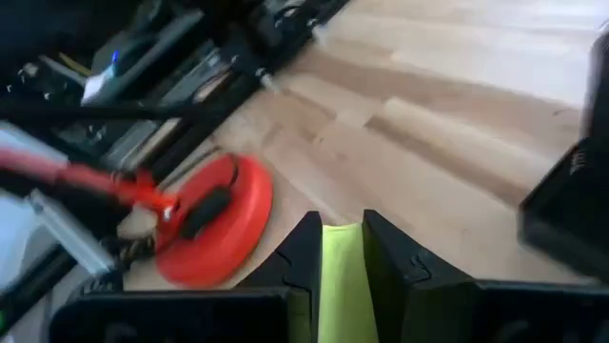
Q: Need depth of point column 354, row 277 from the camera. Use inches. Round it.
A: 3 inches
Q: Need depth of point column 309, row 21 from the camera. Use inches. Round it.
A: 18 inches
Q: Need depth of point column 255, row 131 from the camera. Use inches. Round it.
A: 16 inches
